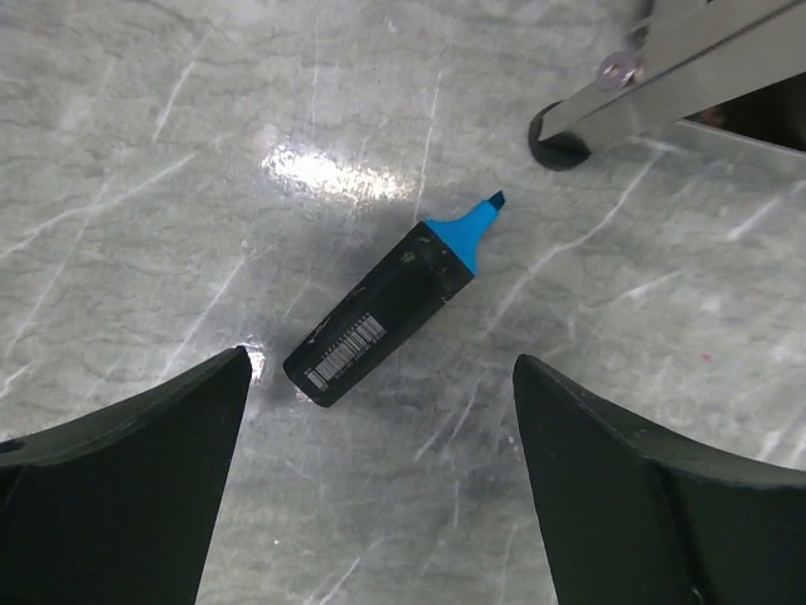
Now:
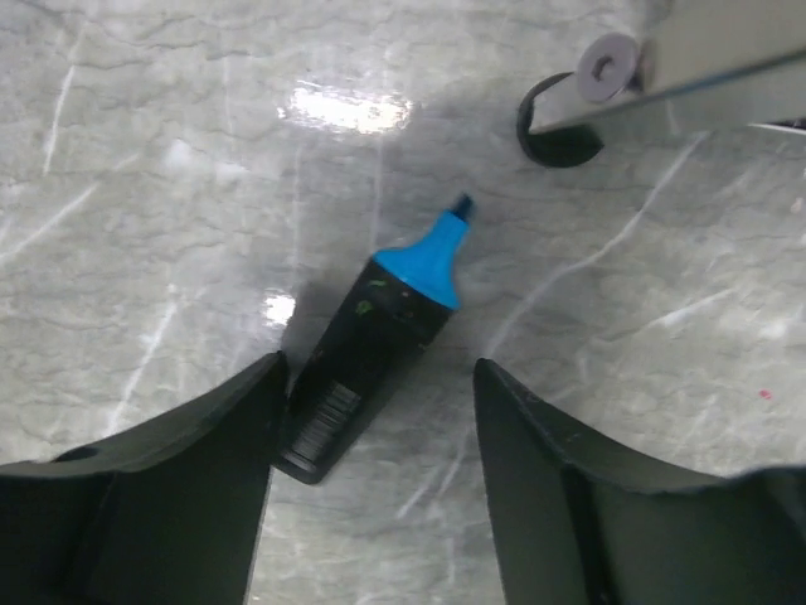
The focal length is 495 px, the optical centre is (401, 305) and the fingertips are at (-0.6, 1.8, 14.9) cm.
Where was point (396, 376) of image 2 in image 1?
[419, 317]
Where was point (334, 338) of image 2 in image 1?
[375, 280]
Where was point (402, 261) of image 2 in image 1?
[443, 230]
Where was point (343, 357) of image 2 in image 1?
[380, 296]
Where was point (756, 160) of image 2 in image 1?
[695, 176]
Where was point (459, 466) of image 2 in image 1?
[468, 413]
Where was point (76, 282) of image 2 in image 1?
[161, 234]
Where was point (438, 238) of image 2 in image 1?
[474, 218]
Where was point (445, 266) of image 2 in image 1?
[475, 239]
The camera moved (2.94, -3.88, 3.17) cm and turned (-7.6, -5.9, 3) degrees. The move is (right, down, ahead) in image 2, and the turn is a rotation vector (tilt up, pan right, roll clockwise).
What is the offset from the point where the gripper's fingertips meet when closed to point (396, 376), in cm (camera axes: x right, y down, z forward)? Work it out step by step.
Match in image 1: (419, 317)
Lens distortion: small
With the camera's turn undone = (419, 317) rotated by (7.6, 5.9, -3) degrees = (470, 249)
Disparity in y = 249 − 376 = -127 px
Pixels from centre = 249 − 305 = -56 px
Depth = (focal length × move down − pixels from centre × move ahead) ÷ disparity = (495 × (-3.88) − (-56) × 3.17) ÷ (-127) = (-1920.6 − (-177.52)) ÷ (-127) = -1743.08 ÷ (-127) = 13.7 cm
Right of the camera = (x − centre x) × depth ÷ focal length = (396 − 401) × 13.7 ÷ 495 = -0.1 cm
Down from the camera = (y − centre y) × depth ÷ focal length = (376 − 305) × 13.7 ÷ 495 = 2.0 cm
From the fingertips = (right, down, depth) − fingertips = (-0.1, 2.0, 13.7) − (-0.6, 1.8, 14.9) = (0.5, 0.2, -1.2) cm
If I closed now, would that point be between the fingertips? yes
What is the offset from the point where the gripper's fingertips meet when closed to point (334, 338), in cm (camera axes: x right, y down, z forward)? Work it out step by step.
Match in image 1: (375, 280)
Lens distortion: small
With the camera's turn undone = (375, 280) rotated by (7.6, 5.9, -3) degrees = (423, 213)
Disparity in y = 213 − 338 = -125 px
Pixels from centre = 213 − 305 = -92 px
Depth = (focal length × move down − pixels from centre × move ahead) ÷ disparity = (495 × (-3.88) − (-92) × 3.17) ÷ (-125) = (-1920.6 − (-291.64)) ÷ (-125) = -1628.96 ÷ (-125) = 13.0 cm
Right of the camera = (x − centre x) × depth ÷ focal length = (334 − 401) × 13.0 ÷ 495 = -1.8 cm
Down from the camera = (y − centre y) × depth ÷ focal length = (338 − 305) × 13.0 ÷ 495 = 0.9 cm
From the fingertips = (right, down, depth) − fingertips = (-1.8, 0.9, 13.0) − (-0.6, 1.8, 14.9) = (-1.2, -0.9, -1.9) cm
If I closed now, would that point be between the fingertips? no
